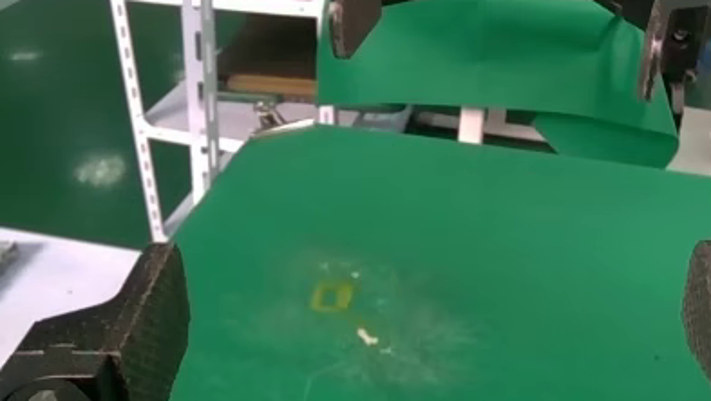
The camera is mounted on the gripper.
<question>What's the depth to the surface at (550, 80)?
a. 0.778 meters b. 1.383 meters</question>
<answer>b. 1.383 meters</answer>
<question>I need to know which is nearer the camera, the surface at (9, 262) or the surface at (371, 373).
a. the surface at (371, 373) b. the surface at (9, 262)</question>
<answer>a. the surface at (371, 373)</answer>
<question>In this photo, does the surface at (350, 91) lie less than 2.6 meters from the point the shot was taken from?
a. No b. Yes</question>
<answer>b. Yes</answer>
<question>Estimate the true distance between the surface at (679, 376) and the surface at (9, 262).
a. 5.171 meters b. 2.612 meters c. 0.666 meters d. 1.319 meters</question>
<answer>c. 0.666 meters</answer>
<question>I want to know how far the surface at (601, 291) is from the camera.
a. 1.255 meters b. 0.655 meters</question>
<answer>b. 0.655 meters</answer>
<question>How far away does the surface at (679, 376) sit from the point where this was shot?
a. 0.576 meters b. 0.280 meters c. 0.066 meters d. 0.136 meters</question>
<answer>a. 0.576 meters</answer>
